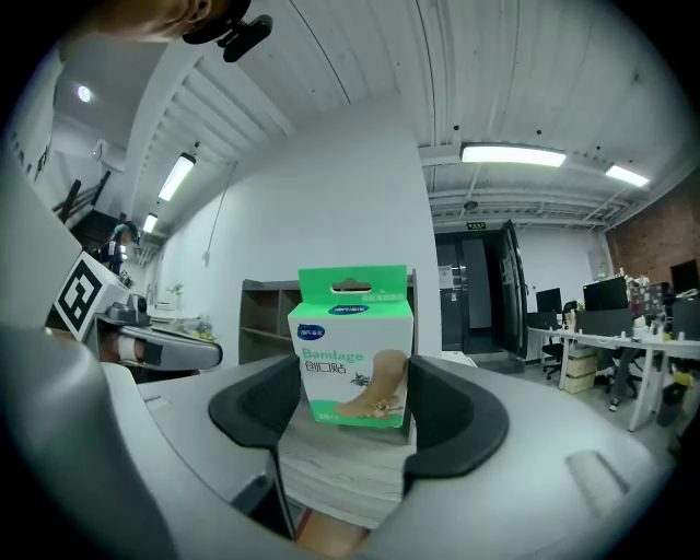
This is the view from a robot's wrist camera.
Find the distance between the spot at 447,219 and the camera. [centimetres] Roughly is fine. Use a full sentence.
Answer: Looking through the camera, the spot at 447,219 is about 269 cm away.
Between the spot at 447,271 and the bandage box at 353,343, what's closest to the camera? Use a full sentence.
Answer: Of the bandage box at 353,343 and the spot at 447,271, the one nearer the lens is the bandage box at 353,343.
Along the viewing direction, how far away is the spot at 462,345 in centimetres? Roughly is fine. Use a full sentence.
Answer: From the viewpoint of this photo, the spot at 462,345 is 263 cm away.
The spot at 473,337: more than 600 cm from the lens or not? Reply YES or NO.
Answer: NO.
Guess how far the spot at 231,353 is from the lens. [centimetres] Roughly is fine. Use a full sentence.
Answer: The distance from the camera to the spot at 231,353 comes out to 95 cm.
Could you estimate how far the spot at 257,264 is from the camera in centimetres? Roughly is fine. Use a full sentence.
Answer: By my estimate, the spot at 257,264 is 99 cm from the camera.
How much distance separates the camera from the spot at 312,209 in centimetres? Roughly is fine. Use a full sentence.
Answer: The distance from the camera to the spot at 312,209 is 89 cm.
